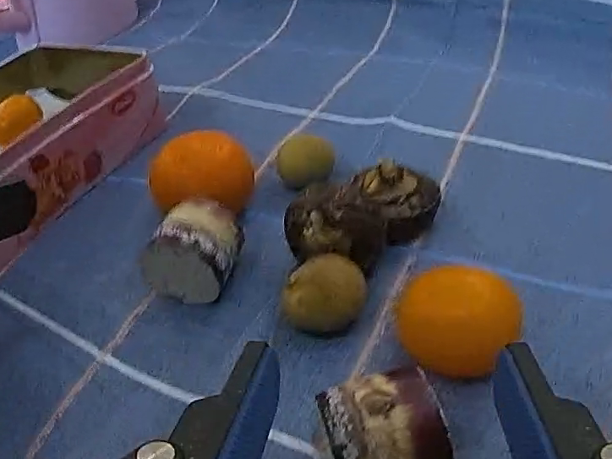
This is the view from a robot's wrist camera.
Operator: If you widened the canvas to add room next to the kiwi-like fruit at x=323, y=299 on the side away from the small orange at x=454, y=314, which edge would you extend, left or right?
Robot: left
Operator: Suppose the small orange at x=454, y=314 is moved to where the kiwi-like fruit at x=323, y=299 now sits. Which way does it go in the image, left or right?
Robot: left
